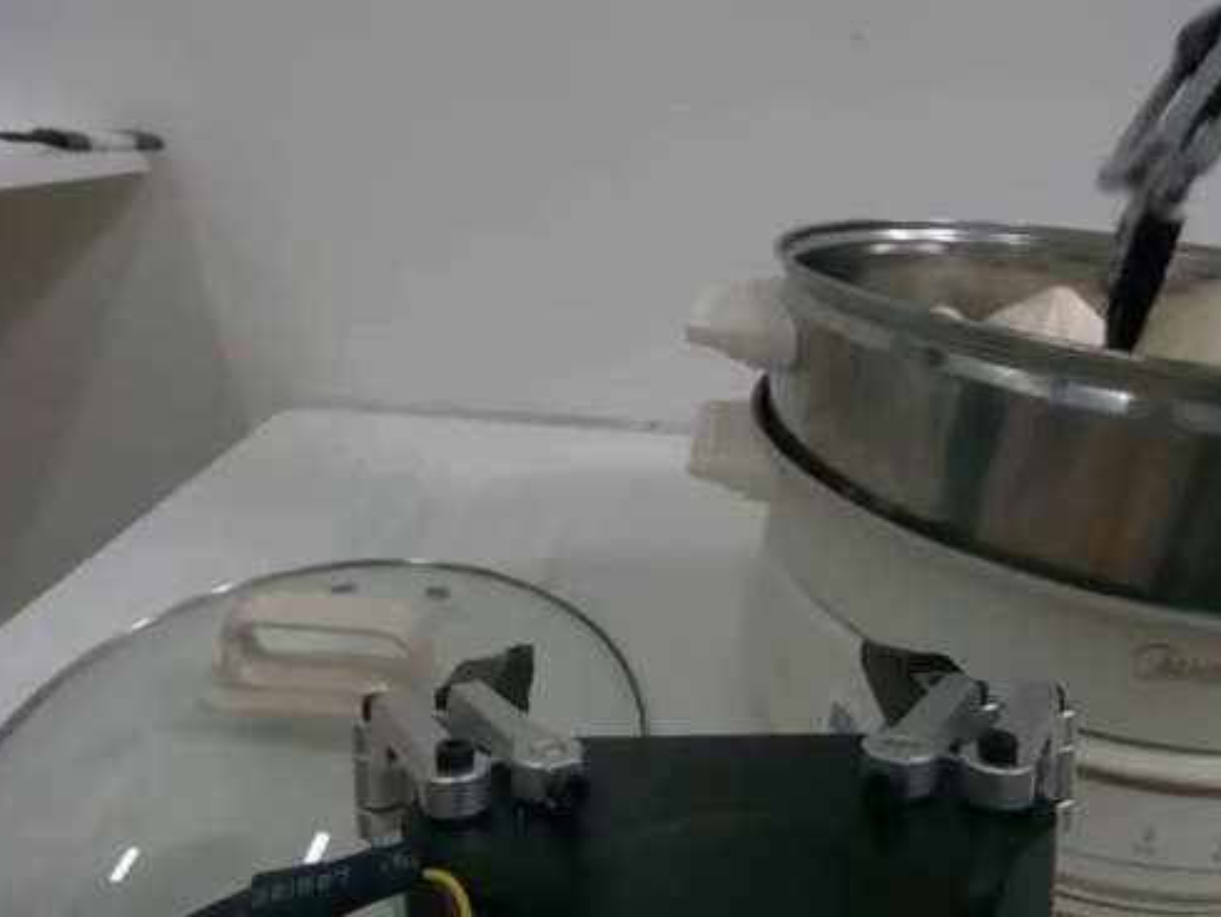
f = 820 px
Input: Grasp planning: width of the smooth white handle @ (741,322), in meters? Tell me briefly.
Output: Something like 0.043 metres.
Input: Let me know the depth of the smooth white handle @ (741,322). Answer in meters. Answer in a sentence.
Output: I'd estimate 0.331 metres.
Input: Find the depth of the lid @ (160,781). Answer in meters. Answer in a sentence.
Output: That's 0.345 metres.
